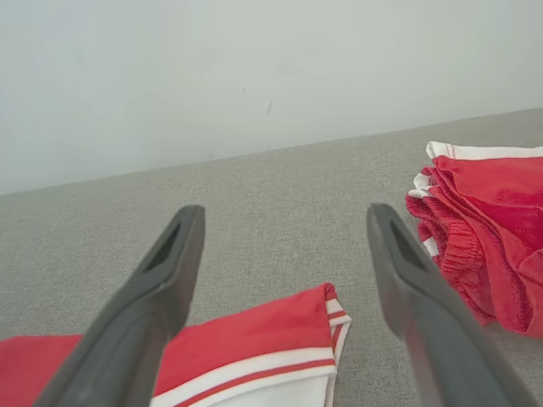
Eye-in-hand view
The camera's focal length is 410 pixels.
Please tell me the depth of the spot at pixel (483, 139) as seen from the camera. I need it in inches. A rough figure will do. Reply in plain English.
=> From where the picture was taken, the spot at pixel (483, 139) is about 17 inches away.
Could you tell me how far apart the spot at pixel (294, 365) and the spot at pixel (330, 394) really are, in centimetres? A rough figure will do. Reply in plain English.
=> The segment joining the spot at pixel (294, 365) and the spot at pixel (330, 394) has a length of 3 centimetres.
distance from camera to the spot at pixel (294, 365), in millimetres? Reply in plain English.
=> From where the picture was taken, the spot at pixel (294, 365) is about 235 millimetres away.
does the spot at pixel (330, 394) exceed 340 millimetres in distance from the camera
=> no
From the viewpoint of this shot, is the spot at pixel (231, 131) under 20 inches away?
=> no
